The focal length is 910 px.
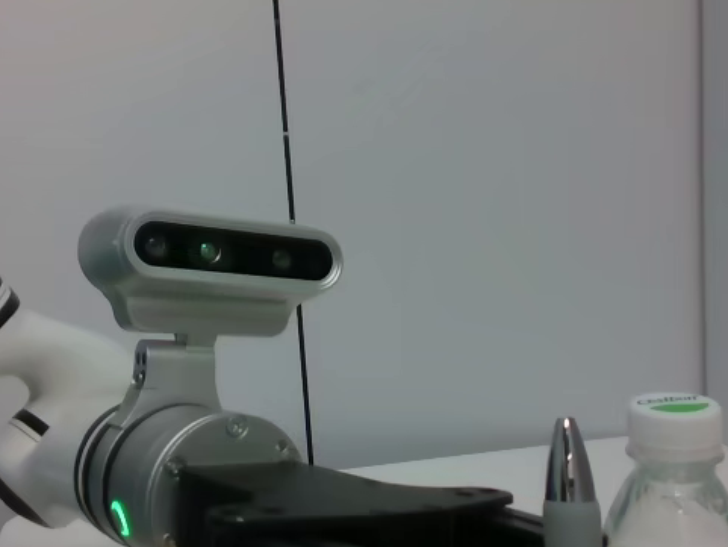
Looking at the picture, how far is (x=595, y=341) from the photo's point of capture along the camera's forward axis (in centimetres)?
81.0

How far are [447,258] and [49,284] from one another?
13.17 inches

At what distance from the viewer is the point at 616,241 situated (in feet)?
2.619

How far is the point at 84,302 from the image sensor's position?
763 mm

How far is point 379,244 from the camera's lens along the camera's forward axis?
78.8cm

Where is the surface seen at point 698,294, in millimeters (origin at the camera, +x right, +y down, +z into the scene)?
(292, 19, 807)

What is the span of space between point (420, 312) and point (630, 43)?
0.284 meters

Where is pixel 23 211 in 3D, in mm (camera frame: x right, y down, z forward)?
(-277, -50, 751)

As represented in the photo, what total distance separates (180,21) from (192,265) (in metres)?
0.493

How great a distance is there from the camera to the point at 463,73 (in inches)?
30.31

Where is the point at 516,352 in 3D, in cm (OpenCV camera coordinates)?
(13.5, 7.0, 80.8)

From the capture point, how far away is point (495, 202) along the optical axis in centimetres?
78.7

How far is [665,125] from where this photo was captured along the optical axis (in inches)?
30.95

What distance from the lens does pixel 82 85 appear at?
0.742 metres

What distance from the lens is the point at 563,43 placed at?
0.771 m

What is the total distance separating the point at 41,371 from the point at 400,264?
39.8 cm

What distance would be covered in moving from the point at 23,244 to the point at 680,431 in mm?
589

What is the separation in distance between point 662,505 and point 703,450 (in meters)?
0.024
